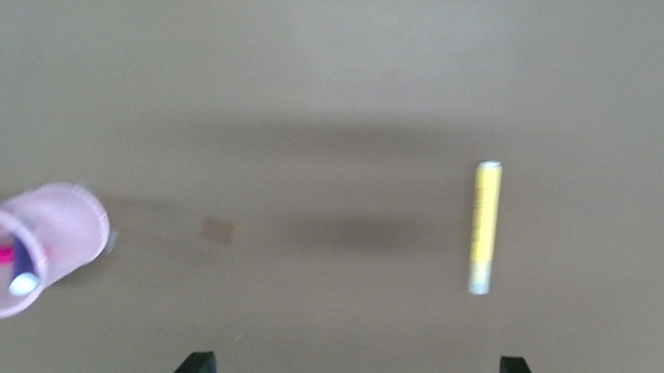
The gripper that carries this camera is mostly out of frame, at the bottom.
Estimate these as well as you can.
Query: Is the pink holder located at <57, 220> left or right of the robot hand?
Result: left
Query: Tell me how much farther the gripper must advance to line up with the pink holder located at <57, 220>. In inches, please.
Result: about 9.4 in
